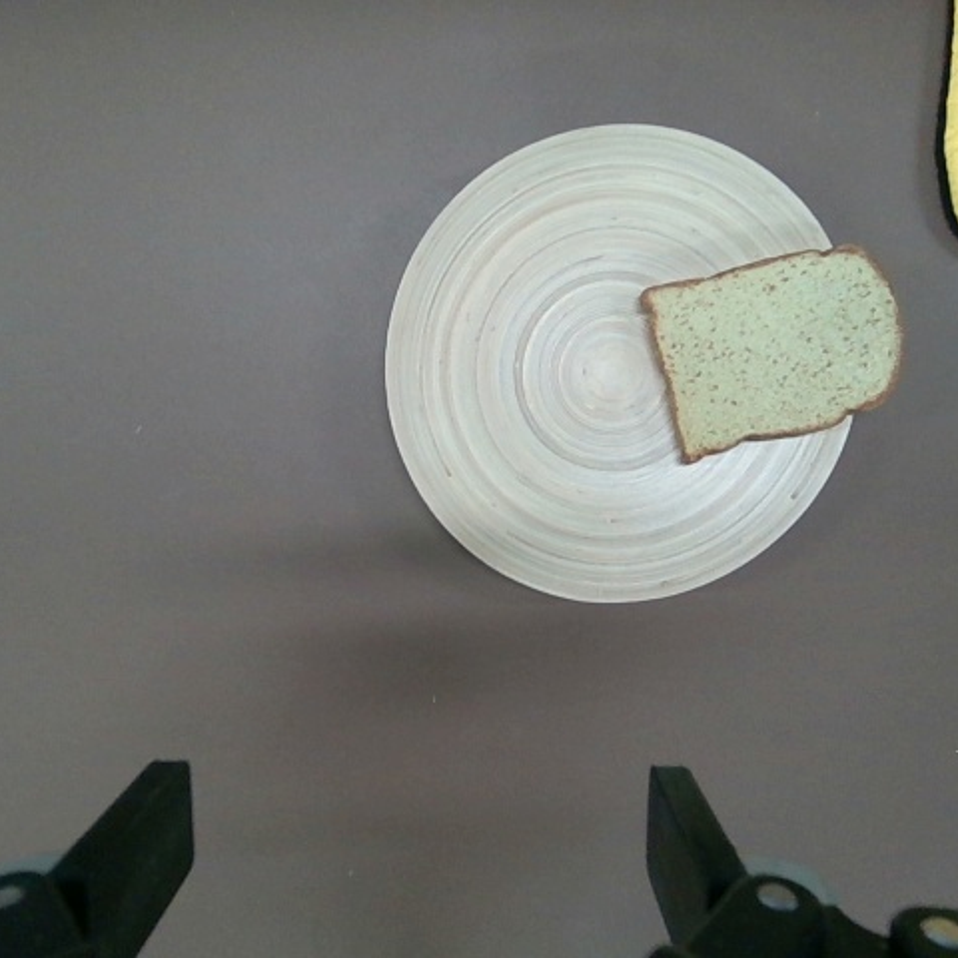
TCP approach offset of the bread at (x=775, y=348): 326 millimetres
the ringed beige plate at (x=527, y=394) L/R of the gripper: right
forward gap from the fingertips along the gripper's axis to the ringed beige plate: 362 millimetres
the bread at (x=775, y=348) offset from gripper (L/R): 197 millimetres right
Up/down (gripper camera) from the tool axis to the bread at (x=775, y=348): up
